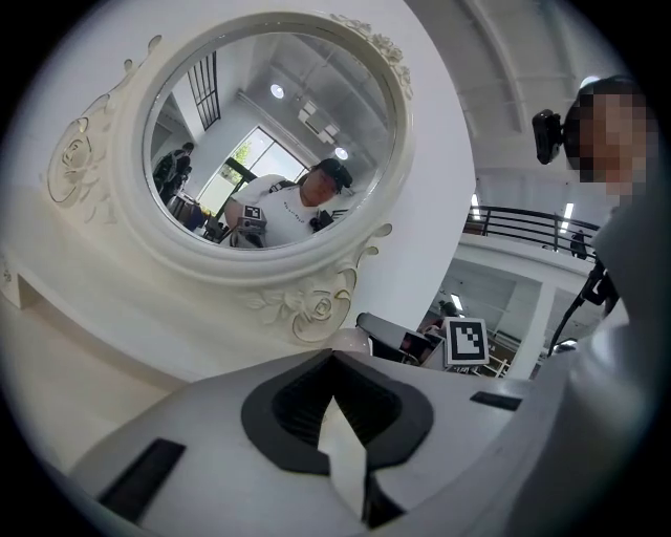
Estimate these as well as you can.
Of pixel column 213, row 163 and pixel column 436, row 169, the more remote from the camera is pixel column 436, row 169.
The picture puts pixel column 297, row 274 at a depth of 25.3 cm.
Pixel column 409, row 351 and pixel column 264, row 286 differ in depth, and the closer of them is pixel column 409, row 351.
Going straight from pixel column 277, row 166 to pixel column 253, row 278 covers 19.3 cm.
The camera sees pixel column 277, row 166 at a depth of 23.7 cm.
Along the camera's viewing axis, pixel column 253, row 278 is 21.9 cm out.
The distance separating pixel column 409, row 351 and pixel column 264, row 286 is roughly 23.5 cm.
